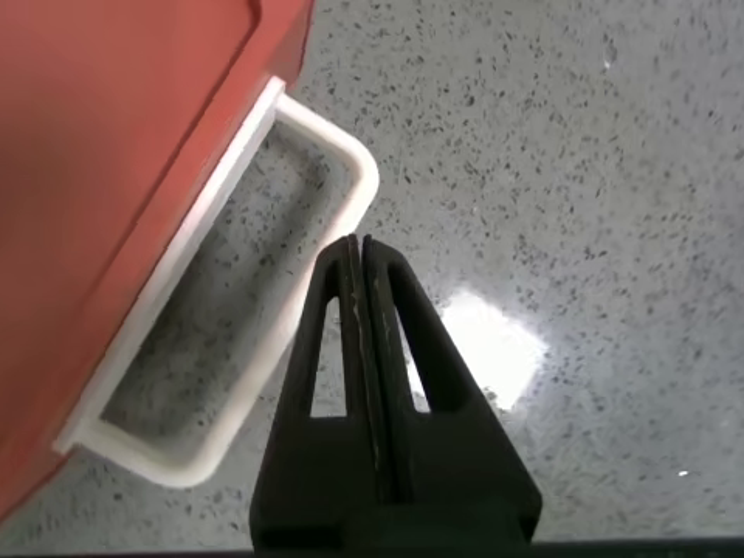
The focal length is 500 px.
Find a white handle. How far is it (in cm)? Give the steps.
Location: (89, 433)
Edges: (127, 469), (327, 122)
Size in pixels = sqrt((327 - 127)^2 + (469 - 122)^2) = 401 px
Real size: about 14.6 cm
Distance = focal length * real size / size in pixels = 500 * 14.6 / 401 = 18.2 cm
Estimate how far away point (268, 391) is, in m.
0.228
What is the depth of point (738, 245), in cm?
25.4
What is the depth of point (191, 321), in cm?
22.5
